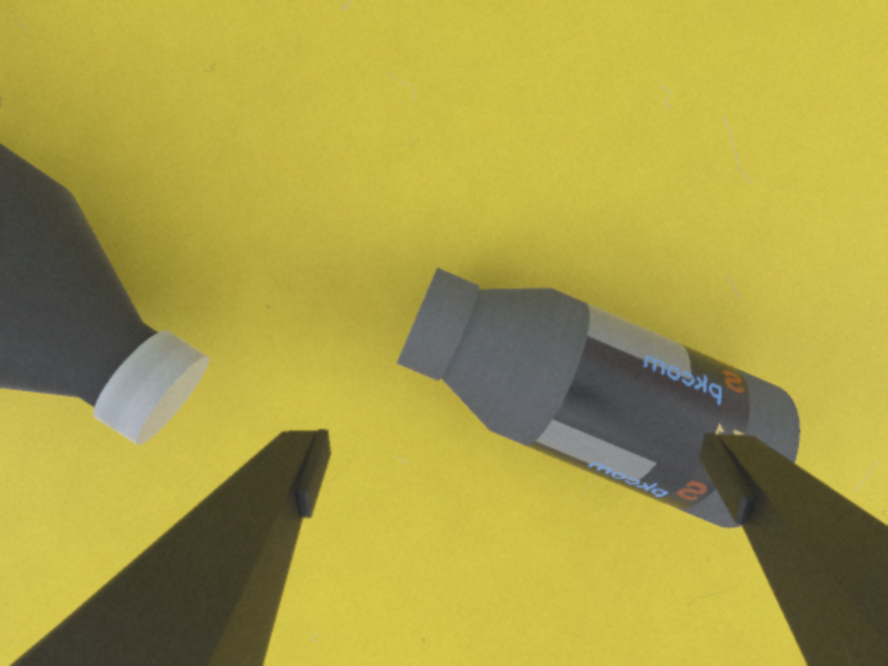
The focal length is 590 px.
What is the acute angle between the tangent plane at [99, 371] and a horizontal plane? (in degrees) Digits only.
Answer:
12
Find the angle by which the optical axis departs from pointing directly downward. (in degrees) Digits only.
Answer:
13
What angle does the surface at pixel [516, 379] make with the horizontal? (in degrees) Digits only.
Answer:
24
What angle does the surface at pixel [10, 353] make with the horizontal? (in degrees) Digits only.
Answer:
27
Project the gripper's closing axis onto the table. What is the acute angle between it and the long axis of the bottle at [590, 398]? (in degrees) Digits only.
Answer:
23
